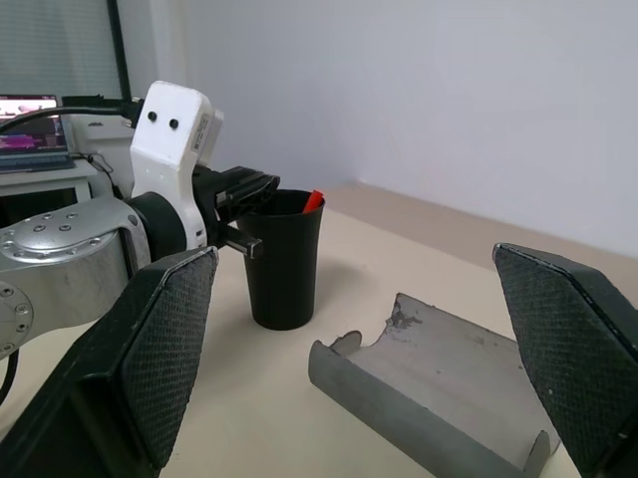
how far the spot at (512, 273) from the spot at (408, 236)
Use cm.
49.2
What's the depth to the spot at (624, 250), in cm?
52.3
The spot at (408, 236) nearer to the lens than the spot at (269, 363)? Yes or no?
No.
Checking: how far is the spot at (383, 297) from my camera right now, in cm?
40.7
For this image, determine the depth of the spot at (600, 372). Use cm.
6.3
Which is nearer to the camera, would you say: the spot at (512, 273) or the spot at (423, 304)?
spot at (512, 273)
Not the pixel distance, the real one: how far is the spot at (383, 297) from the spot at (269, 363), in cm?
14.7
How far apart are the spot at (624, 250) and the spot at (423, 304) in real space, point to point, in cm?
36.0
